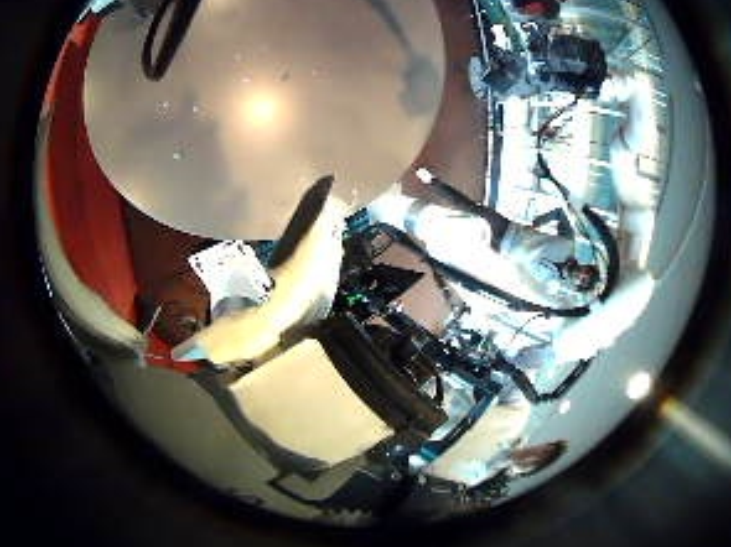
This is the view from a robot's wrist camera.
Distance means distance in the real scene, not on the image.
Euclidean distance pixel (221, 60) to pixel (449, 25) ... 245 centimetres
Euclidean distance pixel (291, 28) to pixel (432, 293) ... 325 centimetres
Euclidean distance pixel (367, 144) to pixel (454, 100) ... 196 centimetres
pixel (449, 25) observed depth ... 61 centimetres
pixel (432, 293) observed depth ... 305 centimetres
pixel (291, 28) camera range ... 11 centimetres
